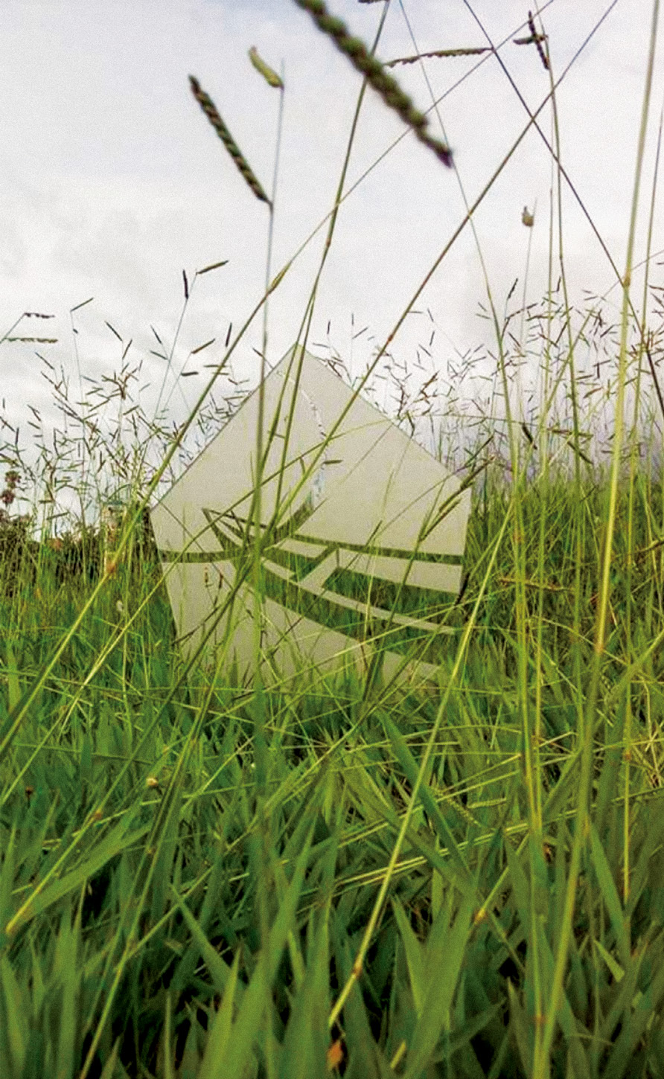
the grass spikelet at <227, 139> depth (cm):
44
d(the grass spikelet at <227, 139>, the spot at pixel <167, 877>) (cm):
27
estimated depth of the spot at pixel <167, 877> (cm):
56
